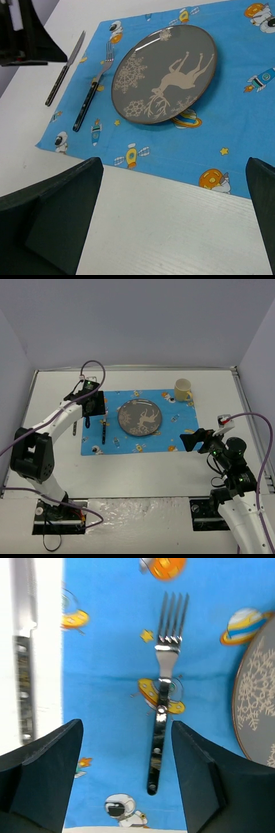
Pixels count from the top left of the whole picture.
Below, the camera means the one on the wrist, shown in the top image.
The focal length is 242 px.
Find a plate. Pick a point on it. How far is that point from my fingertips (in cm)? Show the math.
Where the fingertips would meet: pixel (172, 161), depth ≈ 14.9 cm
Plate: pixel (165, 74), depth ≈ 44.1 cm
Forward = object depth − fingertip depth = 44.1 − 14.9 = 29.2 cm
Right of the fingertips ≈ -1.3 cm
Down from the fingertips ≈ -11.9 cm
Distance = √(forward² + right² + down²) = √(29.2² + (-1.3)² + (-11.9)²) = 31.6 cm
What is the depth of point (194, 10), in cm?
49.4
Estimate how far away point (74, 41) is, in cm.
66.0
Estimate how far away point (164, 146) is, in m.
0.383
